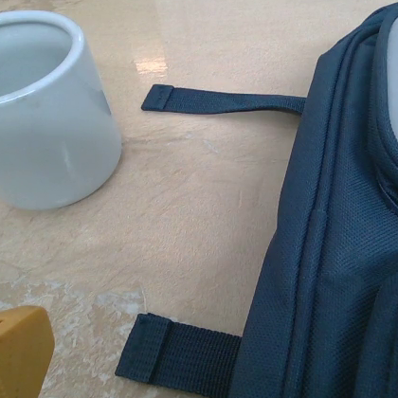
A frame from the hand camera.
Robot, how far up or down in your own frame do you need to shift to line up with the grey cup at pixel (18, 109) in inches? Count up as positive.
1.3
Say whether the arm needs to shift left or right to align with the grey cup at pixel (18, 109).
left
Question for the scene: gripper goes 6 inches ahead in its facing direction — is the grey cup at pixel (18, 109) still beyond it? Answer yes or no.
No.
